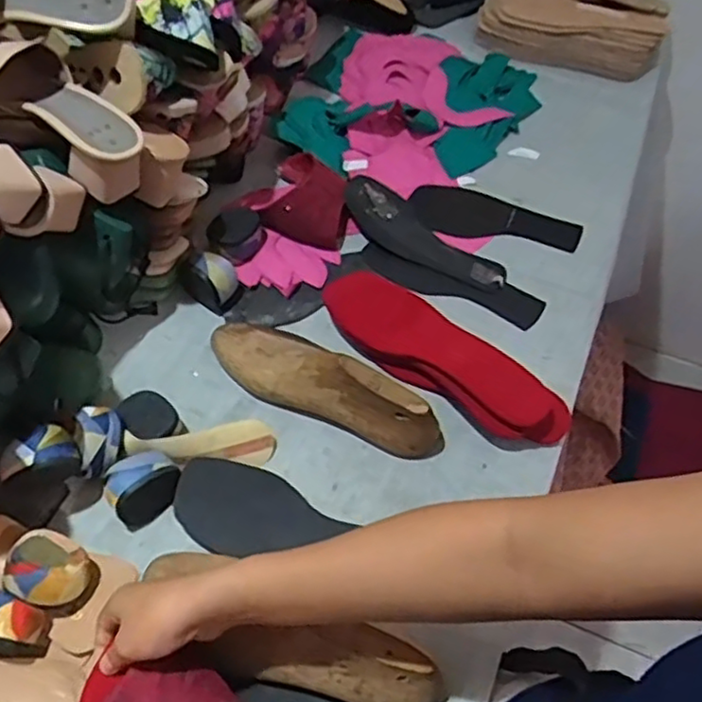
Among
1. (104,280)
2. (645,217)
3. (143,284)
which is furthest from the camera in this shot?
(645,217)

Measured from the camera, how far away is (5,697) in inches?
19.77

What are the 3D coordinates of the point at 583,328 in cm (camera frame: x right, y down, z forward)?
(24.7, -2.4, 71.4)

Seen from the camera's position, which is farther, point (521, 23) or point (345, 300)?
point (521, 23)

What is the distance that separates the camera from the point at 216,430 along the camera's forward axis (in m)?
0.608

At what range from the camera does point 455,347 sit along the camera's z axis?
65.2 cm

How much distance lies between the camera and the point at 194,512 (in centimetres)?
58.7

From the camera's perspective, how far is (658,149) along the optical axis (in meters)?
1.183

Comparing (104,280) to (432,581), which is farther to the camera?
(104,280)

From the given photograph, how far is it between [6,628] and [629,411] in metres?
1.290

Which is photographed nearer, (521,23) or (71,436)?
(71,436)

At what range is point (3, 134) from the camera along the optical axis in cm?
61.3

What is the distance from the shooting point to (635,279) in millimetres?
1507

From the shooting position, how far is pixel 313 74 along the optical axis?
3.199 ft

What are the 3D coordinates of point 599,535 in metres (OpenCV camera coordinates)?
(0.124, 0.092, 0.334)

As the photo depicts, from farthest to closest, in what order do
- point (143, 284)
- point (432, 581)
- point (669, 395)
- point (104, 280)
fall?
point (669, 395) > point (143, 284) > point (104, 280) > point (432, 581)

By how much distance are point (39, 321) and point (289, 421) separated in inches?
9.64

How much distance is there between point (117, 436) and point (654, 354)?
1.392m

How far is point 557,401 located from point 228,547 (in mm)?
336

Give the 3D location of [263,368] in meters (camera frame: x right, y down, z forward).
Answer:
(-0.084, 0.017, 0.645)

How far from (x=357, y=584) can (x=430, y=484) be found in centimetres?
22.5

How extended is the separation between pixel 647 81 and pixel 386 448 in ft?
2.394

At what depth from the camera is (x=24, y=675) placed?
511 millimetres
